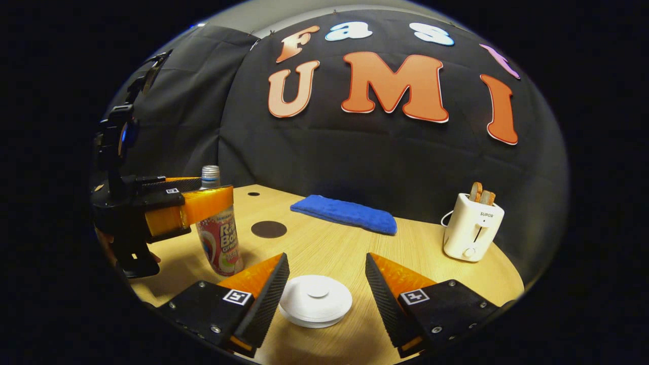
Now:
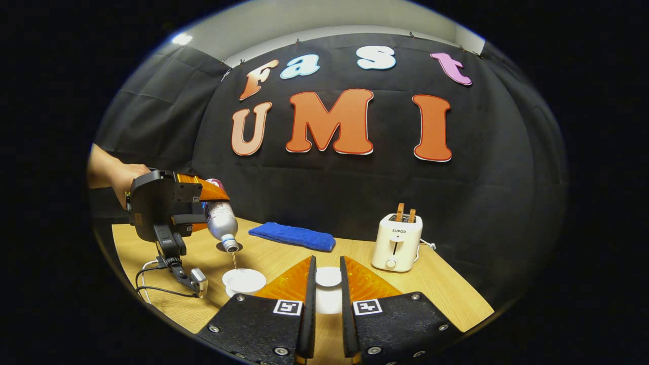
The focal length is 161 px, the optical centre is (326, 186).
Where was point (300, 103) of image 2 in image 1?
[357, 61]
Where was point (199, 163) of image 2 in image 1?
[229, 130]
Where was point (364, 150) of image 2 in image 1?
[439, 118]
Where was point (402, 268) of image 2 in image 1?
[476, 258]
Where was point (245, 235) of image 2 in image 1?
[286, 211]
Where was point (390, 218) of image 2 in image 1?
[467, 198]
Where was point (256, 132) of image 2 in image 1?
[301, 92]
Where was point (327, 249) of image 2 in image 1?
[392, 232]
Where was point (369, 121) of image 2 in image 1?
[442, 88]
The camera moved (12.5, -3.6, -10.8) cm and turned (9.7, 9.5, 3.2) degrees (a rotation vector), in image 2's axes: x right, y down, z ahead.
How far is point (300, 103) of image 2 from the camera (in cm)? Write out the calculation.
Match in image 1: (357, 61)
Lens distortion: too large to triangulate
Depth ≈ 62.8 cm
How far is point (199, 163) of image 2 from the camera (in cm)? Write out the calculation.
Match in image 1: (229, 130)
Lens distortion: too large to triangulate
Depth ≈ 85.0 cm
